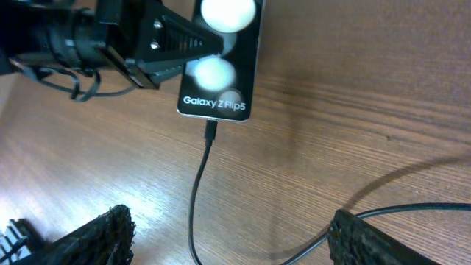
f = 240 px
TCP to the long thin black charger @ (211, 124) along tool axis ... 15.6 cm
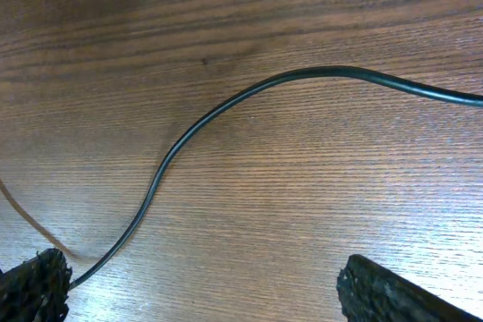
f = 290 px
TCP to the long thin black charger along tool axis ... 7.6 cm
